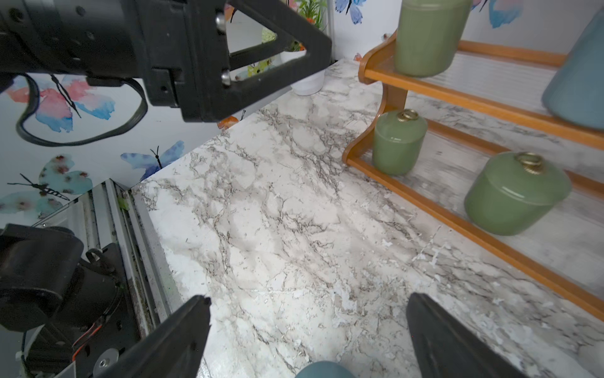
To line the gripper up with the green canister near [519, 186], it needs to move 9 inches right.
The forward offset of the green canister near [519, 186] from the gripper's fingertips along the gripper's pointing direction is 6 inches.
